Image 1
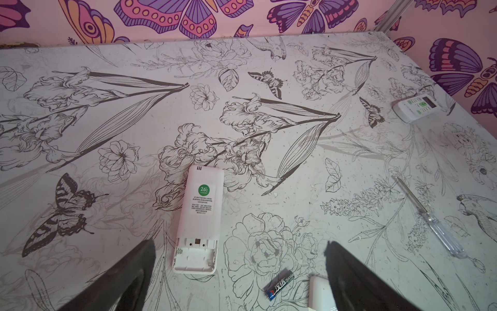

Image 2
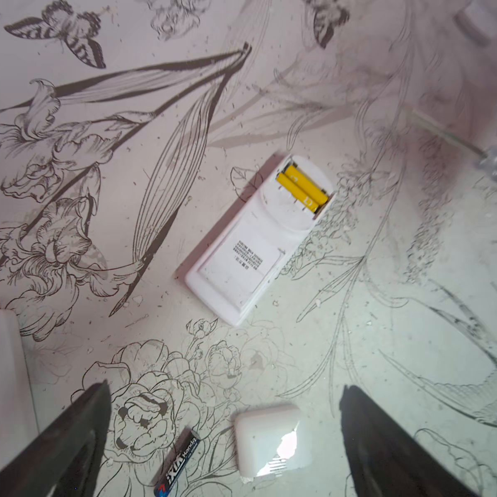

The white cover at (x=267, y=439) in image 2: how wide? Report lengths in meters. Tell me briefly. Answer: The width of the white cover at (x=267, y=439) in image 2 is 0.054 metres.
